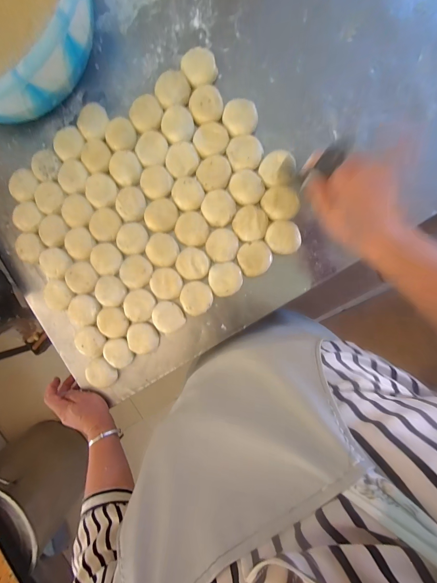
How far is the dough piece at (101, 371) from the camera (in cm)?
51.7
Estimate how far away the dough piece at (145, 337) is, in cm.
49.4
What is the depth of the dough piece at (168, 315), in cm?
48.2
